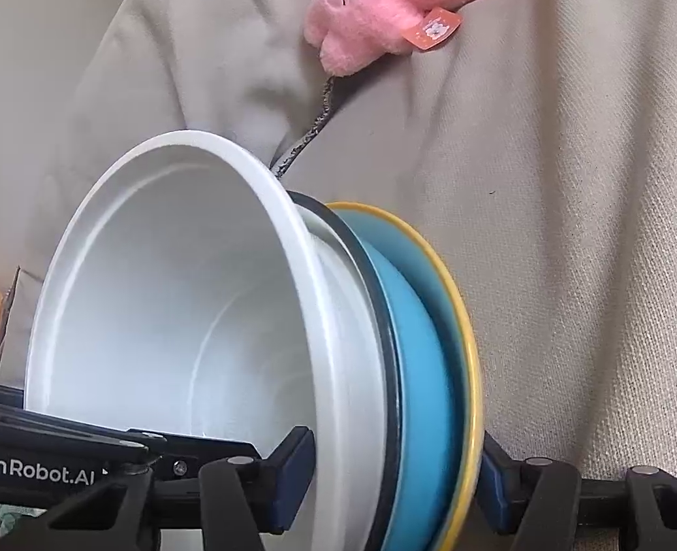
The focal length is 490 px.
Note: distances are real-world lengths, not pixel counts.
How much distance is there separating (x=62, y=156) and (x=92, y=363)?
1.752ft

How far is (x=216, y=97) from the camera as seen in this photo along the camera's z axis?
49.8cm

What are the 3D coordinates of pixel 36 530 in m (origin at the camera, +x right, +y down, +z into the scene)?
(-0.049, 0.038, 0.058)

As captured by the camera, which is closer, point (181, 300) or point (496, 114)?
point (181, 300)

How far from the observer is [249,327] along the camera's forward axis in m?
0.158

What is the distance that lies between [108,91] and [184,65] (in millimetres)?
111

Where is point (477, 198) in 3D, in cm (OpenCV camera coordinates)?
(6.2, -3.6, 21.2)

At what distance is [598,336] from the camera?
13.2cm

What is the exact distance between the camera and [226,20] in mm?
453

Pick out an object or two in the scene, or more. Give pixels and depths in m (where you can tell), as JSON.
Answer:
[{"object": "blue plate", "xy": [417, 378]}, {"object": "yellow plate", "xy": [466, 338]}, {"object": "white bowl", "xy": [196, 300], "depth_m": 0.157}]

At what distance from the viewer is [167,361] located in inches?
6.33

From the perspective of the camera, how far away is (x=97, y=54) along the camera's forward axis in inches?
19.35

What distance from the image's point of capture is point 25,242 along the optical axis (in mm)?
661

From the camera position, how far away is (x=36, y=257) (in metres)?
0.667

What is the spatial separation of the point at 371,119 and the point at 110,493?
340 mm

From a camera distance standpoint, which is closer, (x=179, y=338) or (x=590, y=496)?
(x=590, y=496)

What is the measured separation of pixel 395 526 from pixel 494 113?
207mm

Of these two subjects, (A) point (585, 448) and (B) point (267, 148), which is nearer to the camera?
(A) point (585, 448)
